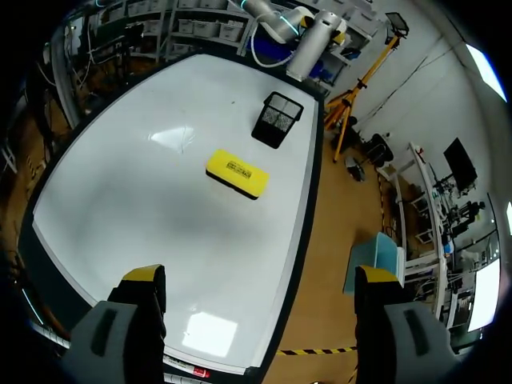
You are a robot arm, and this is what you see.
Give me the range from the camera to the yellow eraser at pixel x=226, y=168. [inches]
Approximately 11.4 inches
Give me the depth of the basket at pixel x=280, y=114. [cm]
Approximately 30.1 centimetres
